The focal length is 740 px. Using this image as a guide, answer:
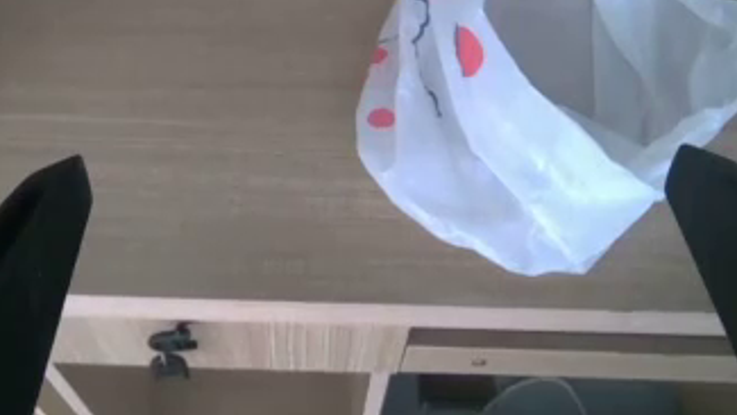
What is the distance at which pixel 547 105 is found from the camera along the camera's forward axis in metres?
0.371

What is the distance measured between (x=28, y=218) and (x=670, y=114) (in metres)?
0.440

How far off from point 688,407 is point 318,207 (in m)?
0.853

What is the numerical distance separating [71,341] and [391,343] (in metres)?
0.211

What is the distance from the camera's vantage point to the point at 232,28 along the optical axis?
52.9cm

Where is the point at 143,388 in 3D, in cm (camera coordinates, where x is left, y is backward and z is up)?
(26.9, -88.6, -21.6)

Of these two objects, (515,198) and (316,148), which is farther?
(316,148)

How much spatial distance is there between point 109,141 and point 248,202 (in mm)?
99

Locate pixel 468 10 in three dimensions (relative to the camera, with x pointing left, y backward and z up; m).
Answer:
(-0.049, -0.389, 0.099)

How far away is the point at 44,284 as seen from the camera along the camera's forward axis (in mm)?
109

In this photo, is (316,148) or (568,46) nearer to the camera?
(316,148)

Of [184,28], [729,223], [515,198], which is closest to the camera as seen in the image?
[729,223]

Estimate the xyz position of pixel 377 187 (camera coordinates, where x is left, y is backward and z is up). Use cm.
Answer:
(-0.4, -46.4, 1.2)

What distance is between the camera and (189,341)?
17.90 inches

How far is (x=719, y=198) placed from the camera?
0.116 m

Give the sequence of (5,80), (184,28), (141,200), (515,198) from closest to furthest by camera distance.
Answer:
(515,198) → (141,200) → (5,80) → (184,28)

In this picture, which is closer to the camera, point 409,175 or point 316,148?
point 409,175

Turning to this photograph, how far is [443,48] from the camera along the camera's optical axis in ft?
1.367

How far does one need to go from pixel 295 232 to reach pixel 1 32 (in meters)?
0.263

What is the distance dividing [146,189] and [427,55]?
183mm

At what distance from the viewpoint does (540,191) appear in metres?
0.392

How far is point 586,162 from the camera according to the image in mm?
373

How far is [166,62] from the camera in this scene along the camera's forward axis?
50.7 cm
